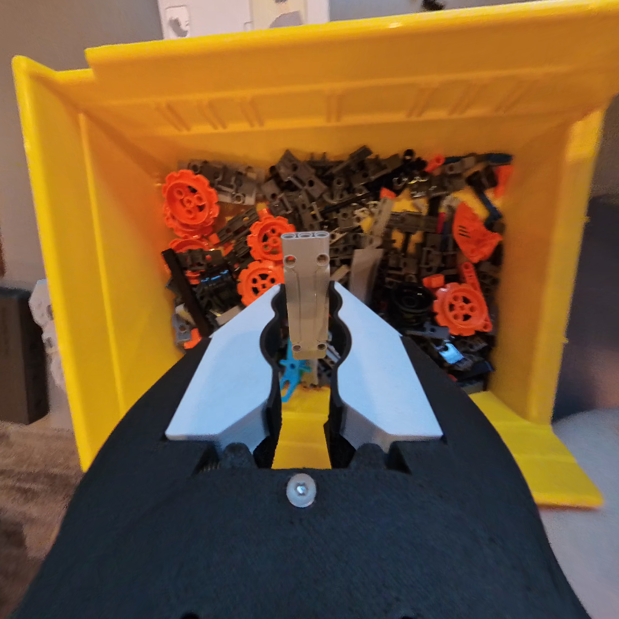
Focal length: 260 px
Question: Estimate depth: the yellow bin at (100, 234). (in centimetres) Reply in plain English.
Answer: From the lens, the yellow bin at (100, 234) is about 15.6 cm away.

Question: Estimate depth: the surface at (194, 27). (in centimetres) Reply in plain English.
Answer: From the lens, the surface at (194, 27) is about 19.6 cm away.

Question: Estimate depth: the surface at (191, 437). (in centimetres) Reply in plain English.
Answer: From the lens, the surface at (191, 437) is about 6.3 cm away.

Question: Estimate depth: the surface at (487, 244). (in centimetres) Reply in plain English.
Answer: From the lens, the surface at (487, 244) is about 18.7 cm away.

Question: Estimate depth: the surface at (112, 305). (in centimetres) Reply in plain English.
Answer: From the lens, the surface at (112, 305) is about 16.4 cm away.

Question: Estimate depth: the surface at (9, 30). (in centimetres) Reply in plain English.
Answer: From the lens, the surface at (9, 30) is about 21.2 cm away.

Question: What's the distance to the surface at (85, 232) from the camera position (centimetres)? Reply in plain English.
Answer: Relative to the camera, the surface at (85, 232) sits at a depth of 14.7 cm.

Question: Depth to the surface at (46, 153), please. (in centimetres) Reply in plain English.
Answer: Looking through the camera, the surface at (46, 153) is about 12.8 cm away.

